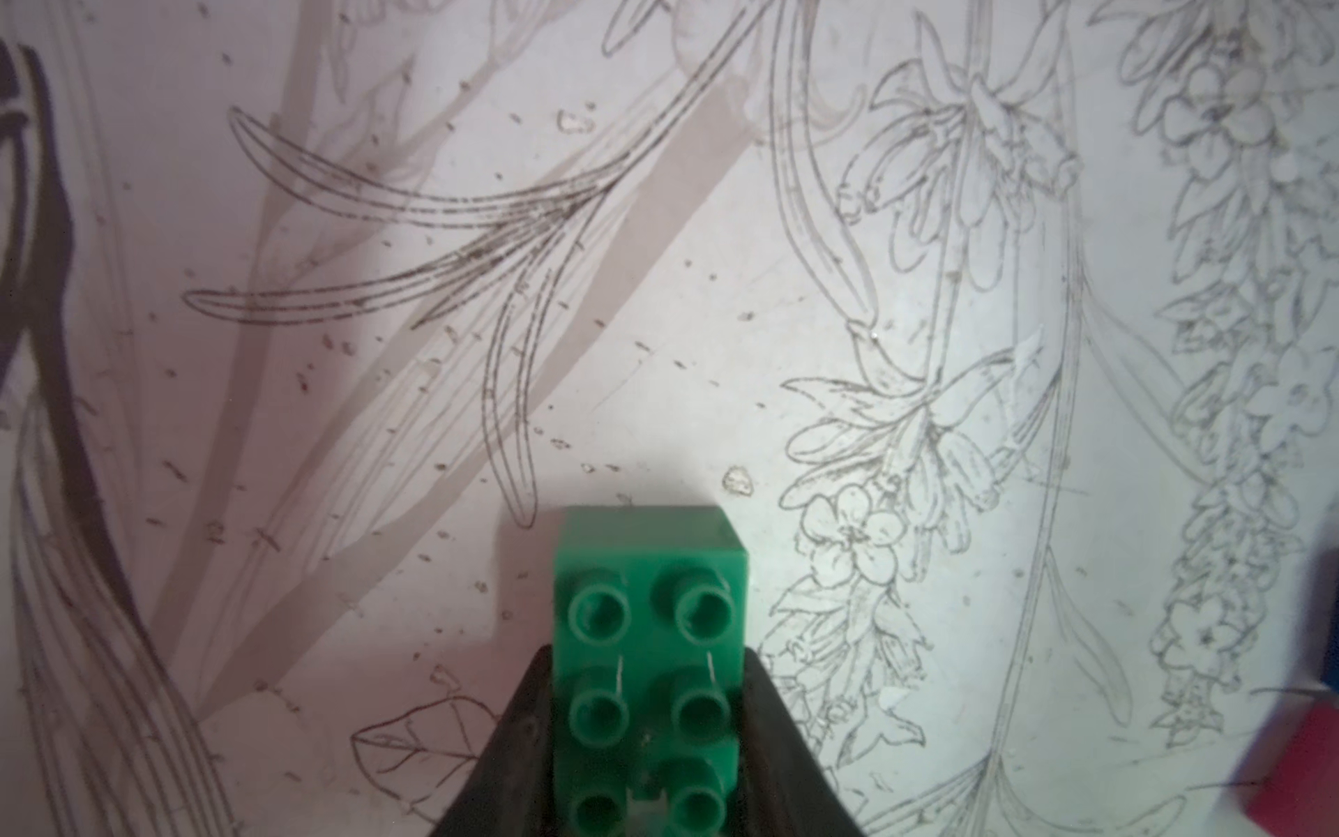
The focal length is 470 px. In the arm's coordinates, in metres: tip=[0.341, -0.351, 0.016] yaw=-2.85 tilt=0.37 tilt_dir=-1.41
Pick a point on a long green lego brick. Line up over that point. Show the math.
Long green lego brick: at (650, 637)
Spot straight below the gripper: (648, 675)
Offset right in the picture ~ -0.001 m
Offset up in the picture ~ 0.017 m
Picture right, in the arm's axes = (cos(yaw), sin(yaw)) = (cos(-2.85), sin(-2.85)) = (-0.958, -0.287)
Picture up, in the arm's axes = (-sin(yaw), cos(yaw)) = (0.287, -0.958)
Move = offset right * picture right + offset up * picture up = -0.001 * (-0.958, -0.287) + 0.017 * (0.287, -0.958) = (0.006, -0.016) m
New position = tip + move = (0.341, -0.351) + (0.006, -0.016) = (0.347, -0.367) m
Length of the move = sqrt(0.006**2 + (-0.016)**2) = 0.017 m
Lined up to begin with (within 0.02 m)? 0.017 < 0.02, so yes
